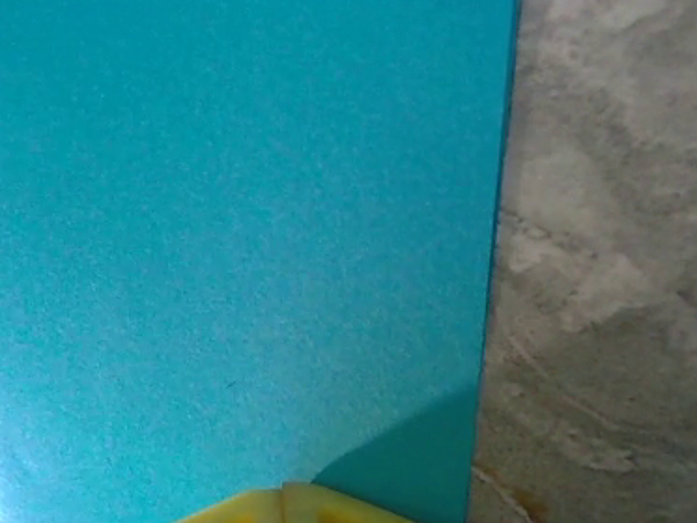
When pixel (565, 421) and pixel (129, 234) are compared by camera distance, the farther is pixel (129, 234).
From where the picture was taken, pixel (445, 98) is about 2.7 in away.
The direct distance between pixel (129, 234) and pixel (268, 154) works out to 1.1 in.
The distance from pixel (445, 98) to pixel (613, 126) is 0.6 in.
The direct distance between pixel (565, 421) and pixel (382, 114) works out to 1.4 in.
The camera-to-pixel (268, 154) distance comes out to 3.2 in.
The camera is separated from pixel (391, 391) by 3.2 in.
